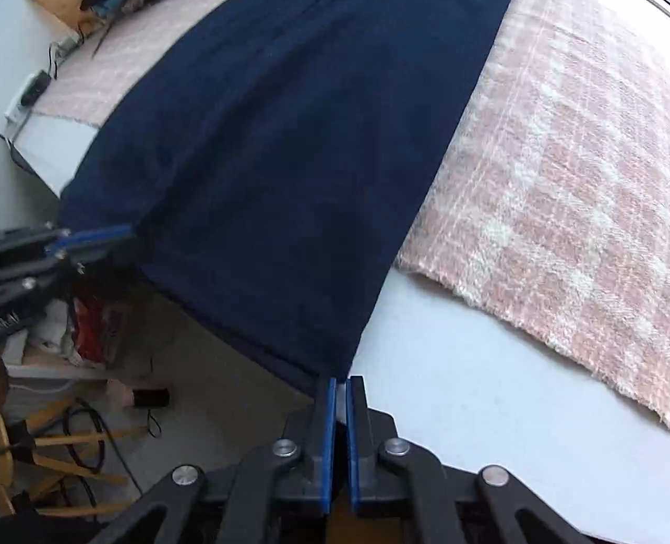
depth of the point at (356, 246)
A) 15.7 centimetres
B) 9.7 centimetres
A
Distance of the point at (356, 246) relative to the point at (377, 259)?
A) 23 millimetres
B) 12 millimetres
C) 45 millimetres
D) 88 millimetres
B
